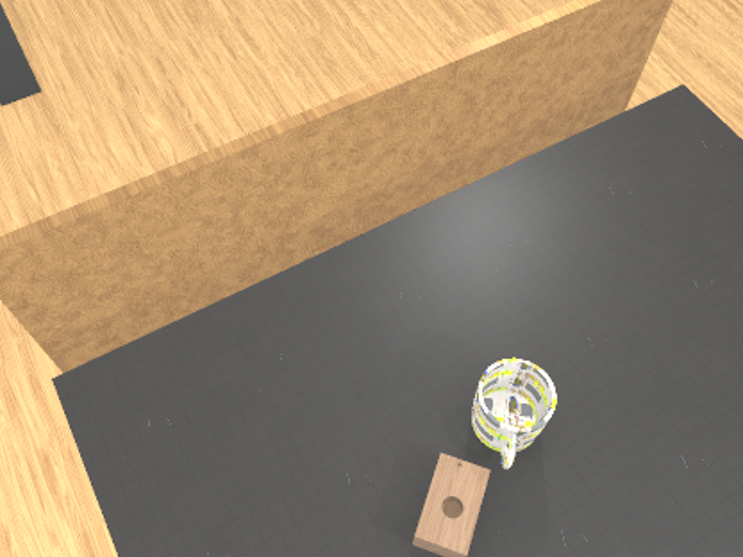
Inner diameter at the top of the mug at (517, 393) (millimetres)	85 millimeters
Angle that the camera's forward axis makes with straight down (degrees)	30°
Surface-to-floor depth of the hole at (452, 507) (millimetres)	20 millimeters
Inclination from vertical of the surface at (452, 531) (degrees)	90°
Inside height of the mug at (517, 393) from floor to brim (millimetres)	88 millimeters
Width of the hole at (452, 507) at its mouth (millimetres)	26 millimeters
